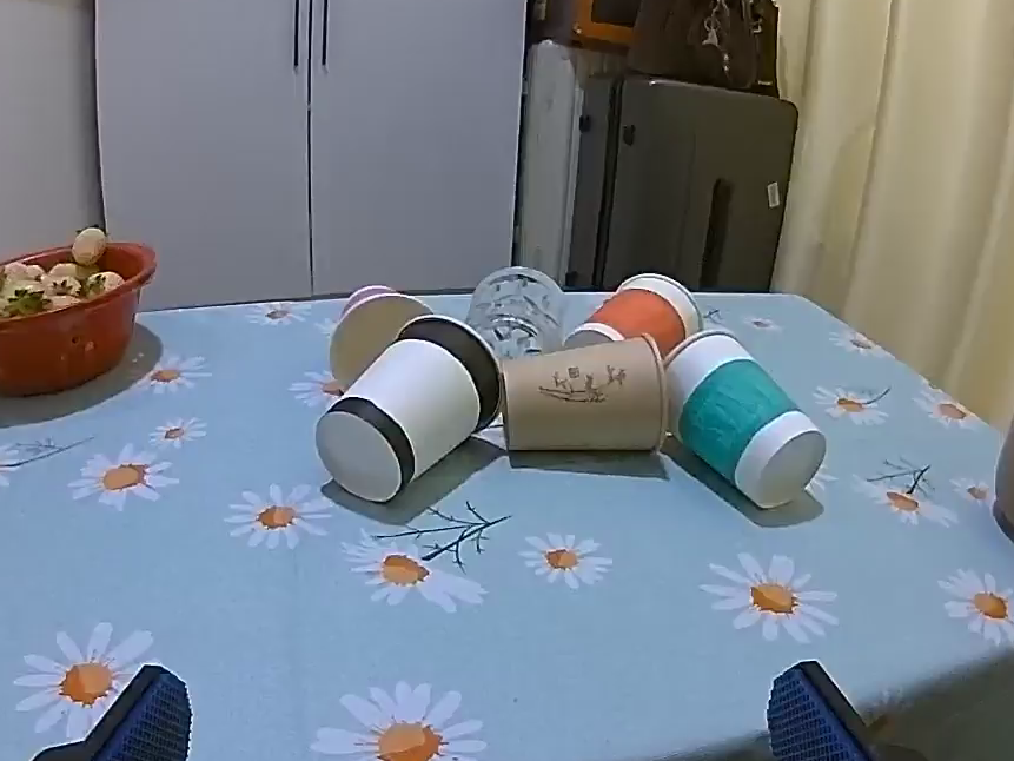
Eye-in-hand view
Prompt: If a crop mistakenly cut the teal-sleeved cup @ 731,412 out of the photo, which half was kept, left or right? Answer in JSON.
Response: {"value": "left"}

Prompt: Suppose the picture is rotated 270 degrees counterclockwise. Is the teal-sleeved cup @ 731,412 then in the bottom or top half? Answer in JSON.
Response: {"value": "bottom"}

